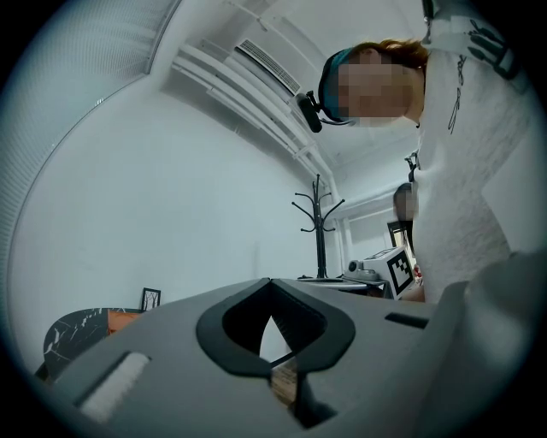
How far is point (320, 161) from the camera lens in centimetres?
195.1

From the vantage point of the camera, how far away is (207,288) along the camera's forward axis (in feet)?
2.726

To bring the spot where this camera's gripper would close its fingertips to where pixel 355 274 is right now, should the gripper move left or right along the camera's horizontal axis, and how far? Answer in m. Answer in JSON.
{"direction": "right", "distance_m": 0.132}

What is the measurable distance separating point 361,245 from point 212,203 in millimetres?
2151

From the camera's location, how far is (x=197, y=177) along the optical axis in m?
1.010

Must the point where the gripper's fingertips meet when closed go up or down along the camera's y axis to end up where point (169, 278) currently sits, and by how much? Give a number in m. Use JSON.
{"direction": "down", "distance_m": 0.356}

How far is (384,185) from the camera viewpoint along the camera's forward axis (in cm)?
177.0

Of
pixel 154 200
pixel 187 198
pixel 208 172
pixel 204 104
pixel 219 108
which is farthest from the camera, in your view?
pixel 219 108

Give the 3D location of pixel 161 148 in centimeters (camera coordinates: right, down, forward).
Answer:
(-96.0, -59.2, 81.4)

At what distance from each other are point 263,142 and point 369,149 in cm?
215.2

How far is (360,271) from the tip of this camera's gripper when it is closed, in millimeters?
159

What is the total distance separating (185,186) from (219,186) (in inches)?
12.21

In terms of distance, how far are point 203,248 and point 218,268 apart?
194 millimetres

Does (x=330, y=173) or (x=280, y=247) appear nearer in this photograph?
(x=280, y=247)

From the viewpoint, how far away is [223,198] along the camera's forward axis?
114.5 cm

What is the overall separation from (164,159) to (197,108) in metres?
0.906

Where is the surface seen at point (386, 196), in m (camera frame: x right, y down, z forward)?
(1.586, -0.299, 1.457)

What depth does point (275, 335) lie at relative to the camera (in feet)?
3.294

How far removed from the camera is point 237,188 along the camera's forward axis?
4.218 feet

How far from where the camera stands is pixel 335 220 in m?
2.125

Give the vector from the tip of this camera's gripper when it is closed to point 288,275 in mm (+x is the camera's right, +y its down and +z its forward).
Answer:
(168, 638, 1335)

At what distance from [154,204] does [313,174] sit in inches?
88.33

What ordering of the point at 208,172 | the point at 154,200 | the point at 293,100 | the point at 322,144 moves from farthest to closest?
the point at 322,144
the point at 293,100
the point at 208,172
the point at 154,200

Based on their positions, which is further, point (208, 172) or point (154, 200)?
point (208, 172)

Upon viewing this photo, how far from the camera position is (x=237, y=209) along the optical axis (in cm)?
122.3

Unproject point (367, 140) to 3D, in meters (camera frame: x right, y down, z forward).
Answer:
(1.842, -1.505, 1.969)
